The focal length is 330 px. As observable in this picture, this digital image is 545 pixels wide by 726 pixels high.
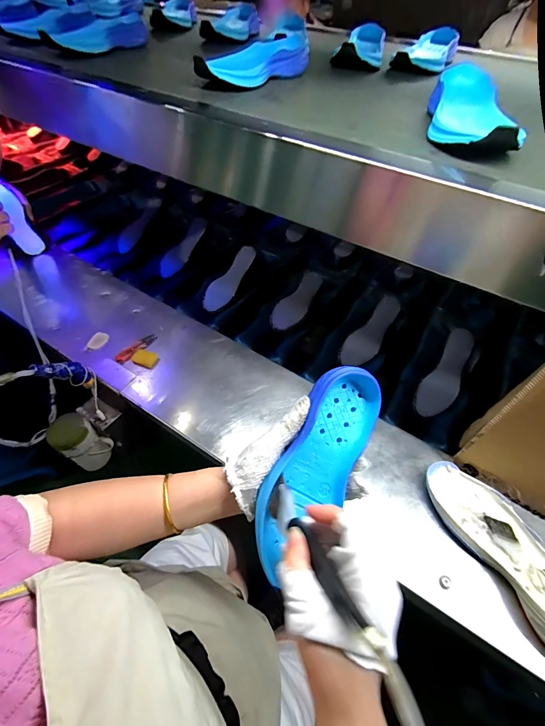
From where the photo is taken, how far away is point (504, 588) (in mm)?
487

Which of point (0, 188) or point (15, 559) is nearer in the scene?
point (15, 559)

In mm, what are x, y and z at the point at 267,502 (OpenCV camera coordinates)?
(-5, 140, 332)

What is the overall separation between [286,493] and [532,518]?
49.0cm

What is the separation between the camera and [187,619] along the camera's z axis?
353 mm

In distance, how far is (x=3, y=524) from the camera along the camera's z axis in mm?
267

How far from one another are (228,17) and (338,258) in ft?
2.13

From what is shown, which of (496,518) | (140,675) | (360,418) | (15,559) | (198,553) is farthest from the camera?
(198,553)

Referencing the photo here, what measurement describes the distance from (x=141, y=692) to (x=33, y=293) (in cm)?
91.4

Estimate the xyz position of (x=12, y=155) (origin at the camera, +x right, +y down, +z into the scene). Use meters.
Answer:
(-1.127, -0.897, 1.432)

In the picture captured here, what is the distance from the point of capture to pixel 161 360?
28.32 inches

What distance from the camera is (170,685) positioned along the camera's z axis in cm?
21.0

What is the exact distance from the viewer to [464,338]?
29.38 inches

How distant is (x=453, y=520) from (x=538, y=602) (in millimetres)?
133

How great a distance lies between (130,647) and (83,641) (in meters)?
0.03

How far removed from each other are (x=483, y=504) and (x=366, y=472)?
7.28 inches

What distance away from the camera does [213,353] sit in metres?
0.74

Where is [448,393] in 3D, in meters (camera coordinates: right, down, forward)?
(0.381, 0.066, 0.716)

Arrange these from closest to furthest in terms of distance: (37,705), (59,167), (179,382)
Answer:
(37,705) < (179,382) < (59,167)

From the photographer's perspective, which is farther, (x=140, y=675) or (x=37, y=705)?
(x=140, y=675)

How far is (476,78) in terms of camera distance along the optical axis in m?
0.48

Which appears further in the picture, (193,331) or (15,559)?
(193,331)

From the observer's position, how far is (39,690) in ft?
0.57
